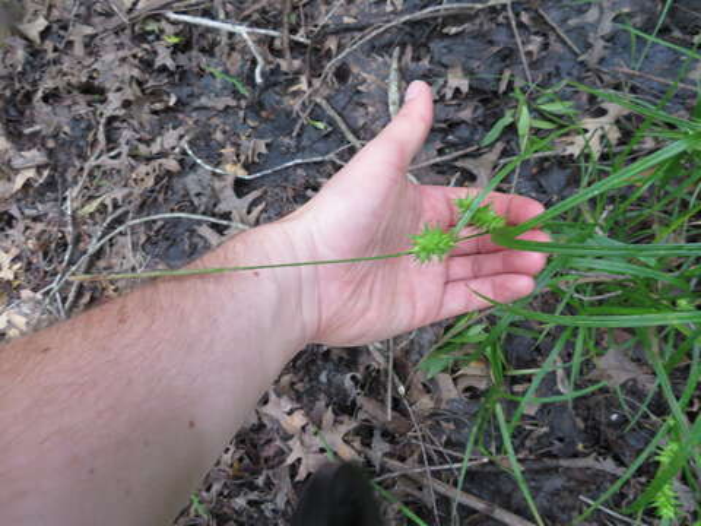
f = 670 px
1. What's the range from the camera to the surface at (19,443)? Reply in plain English.
About 395 mm from the camera.
2. Camera distance of the thin stalk located at (244,268)? Reply in plain English.
The thin stalk located at (244,268) sits about 420 mm away.
3. Along the viewing direction, how far away is the surface at (462,427)? Reply in plain English.
Roughly 571 mm.
4. What's the depth to the surface at (602,355)? Reply in plain English.
That's 523 mm.
5. Based on this photo, what's the distance between the thin stalk located at (244,268) and the surface at (462,427)? Reply in plain English.
Around 261 mm.
6. How long would a straight line from the surface at (602,355) to the surface at (19,443) be? Reply in plain English.
I'd say 415 mm.
